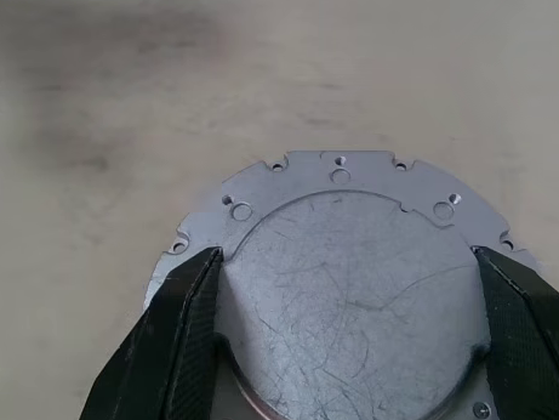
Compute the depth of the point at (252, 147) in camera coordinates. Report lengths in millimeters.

186 mm from the camera.

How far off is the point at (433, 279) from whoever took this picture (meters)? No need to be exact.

Close to 0.10 m.

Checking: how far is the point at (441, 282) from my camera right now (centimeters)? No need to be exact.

Maybe 10 cm.

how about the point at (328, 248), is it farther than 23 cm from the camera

no

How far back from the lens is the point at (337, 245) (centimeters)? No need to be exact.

That's 10 cm.

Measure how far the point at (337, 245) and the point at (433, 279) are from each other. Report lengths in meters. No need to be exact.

My estimate is 0.02 m.

